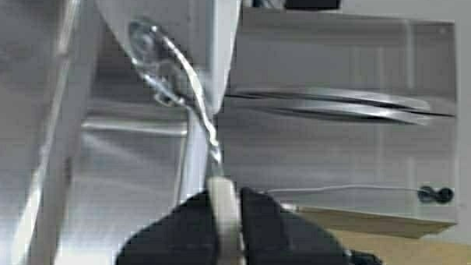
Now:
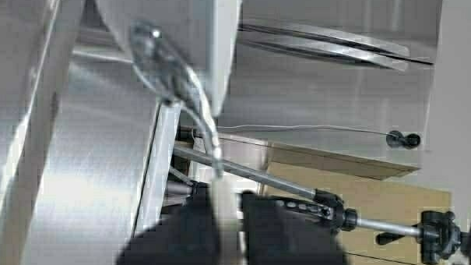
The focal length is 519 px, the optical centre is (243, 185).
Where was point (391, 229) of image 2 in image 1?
out of view
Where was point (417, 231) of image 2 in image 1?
out of view
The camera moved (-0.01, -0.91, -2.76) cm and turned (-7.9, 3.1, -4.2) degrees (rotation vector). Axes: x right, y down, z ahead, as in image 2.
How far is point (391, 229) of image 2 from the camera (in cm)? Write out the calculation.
Match in image 1: out of view, so can't triangulate
Estimated depth ≈ 91.3 cm
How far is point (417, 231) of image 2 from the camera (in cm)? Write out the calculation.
Match in image 1: out of view, so can't triangulate
Estimated depth ≈ 91.7 cm
